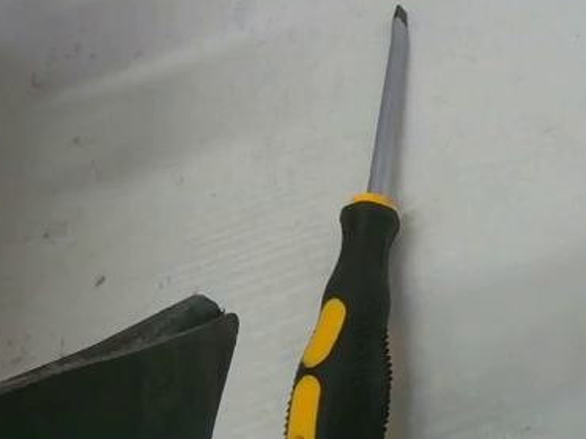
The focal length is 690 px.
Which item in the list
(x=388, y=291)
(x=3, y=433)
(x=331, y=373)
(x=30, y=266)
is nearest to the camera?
(x=3, y=433)

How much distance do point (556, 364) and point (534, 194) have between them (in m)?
0.061

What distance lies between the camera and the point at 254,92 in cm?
29.8

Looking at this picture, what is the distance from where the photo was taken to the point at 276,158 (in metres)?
0.276

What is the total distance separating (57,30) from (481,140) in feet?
0.738

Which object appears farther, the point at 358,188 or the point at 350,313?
the point at 358,188

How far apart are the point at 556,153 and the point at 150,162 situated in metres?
0.164

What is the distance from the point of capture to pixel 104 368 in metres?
0.108

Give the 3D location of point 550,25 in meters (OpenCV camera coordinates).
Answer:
(0.103, -0.078, 0.262)

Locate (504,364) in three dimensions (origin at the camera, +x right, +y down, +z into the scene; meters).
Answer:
(0.066, 0.045, 0.205)

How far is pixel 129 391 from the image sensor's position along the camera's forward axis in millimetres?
110

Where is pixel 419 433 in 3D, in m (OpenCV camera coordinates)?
(0.039, 0.066, 0.206)

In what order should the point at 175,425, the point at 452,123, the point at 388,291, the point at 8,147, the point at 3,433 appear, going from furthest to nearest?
the point at 8,147
the point at 452,123
the point at 388,291
the point at 175,425
the point at 3,433

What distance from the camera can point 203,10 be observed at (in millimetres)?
337

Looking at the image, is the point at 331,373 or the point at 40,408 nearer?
the point at 40,408

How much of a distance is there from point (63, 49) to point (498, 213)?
0.759ft

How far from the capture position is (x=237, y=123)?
0.962 ft

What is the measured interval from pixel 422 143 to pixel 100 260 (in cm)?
13.2

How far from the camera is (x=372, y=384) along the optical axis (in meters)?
0.197

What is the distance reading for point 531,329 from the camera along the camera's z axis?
207mm

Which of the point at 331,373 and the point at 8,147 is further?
the point at 8,147

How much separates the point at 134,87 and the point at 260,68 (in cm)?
6.0

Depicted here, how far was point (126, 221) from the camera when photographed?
28.7 centimetres
